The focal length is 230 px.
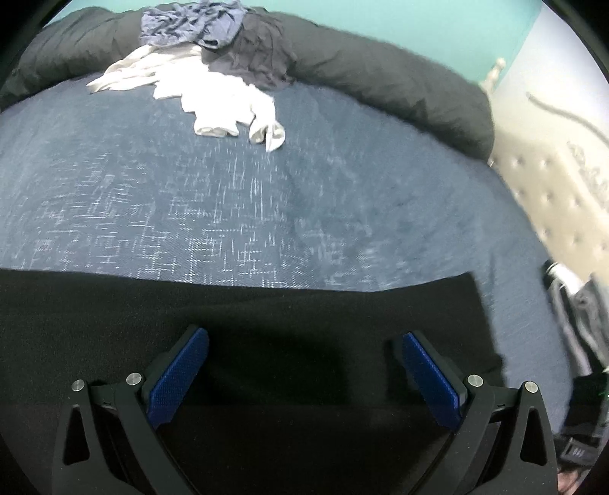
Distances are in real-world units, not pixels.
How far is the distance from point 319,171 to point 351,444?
0.849 feet

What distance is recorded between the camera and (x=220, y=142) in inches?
8.94

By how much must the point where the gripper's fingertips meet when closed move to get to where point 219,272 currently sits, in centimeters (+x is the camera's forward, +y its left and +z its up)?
(1.6, 5.6, 2.7)

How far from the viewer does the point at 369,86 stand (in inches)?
18.53

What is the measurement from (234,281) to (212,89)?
0.316m

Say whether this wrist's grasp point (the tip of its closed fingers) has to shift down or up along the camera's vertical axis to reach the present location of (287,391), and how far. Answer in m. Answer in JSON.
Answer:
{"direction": "down", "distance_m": 0.025}

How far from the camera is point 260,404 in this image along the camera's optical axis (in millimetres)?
90

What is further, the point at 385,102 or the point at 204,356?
the point at 385,102

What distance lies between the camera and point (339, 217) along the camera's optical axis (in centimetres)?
22.3

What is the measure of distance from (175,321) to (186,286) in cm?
2.1

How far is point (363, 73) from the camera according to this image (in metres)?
0.445

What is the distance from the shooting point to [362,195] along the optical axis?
0.263 meters

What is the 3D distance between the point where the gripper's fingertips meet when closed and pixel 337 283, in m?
0.056

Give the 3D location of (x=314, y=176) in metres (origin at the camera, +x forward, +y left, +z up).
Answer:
(0.251, -0.010, 0.094)

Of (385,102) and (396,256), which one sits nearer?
(396,256)

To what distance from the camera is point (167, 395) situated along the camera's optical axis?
2.39 inches

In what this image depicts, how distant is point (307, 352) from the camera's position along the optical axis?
4.10 inches

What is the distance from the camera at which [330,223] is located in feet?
0.703

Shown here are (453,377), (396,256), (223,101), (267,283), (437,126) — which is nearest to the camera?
(453,377)

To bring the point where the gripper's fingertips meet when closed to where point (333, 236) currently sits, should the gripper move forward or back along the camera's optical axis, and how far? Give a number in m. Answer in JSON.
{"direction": "forward", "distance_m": 0.076}

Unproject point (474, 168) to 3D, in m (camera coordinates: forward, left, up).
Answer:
(0.600, -0.569, 0.311)

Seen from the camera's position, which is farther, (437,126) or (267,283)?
(437,126)

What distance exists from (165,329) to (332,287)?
0.392 ft

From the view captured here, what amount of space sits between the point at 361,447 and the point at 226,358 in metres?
0.077

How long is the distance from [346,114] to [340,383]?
494 millimetres

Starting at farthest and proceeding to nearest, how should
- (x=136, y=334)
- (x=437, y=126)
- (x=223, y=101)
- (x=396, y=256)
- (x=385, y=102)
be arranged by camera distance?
(x=437, y=126) → (x=385, y=102) → (x=223, y=101) → (x=396, y=256) → (x=136, y=334)

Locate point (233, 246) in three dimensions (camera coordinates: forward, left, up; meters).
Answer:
(0.161, 0.051, 0.009)
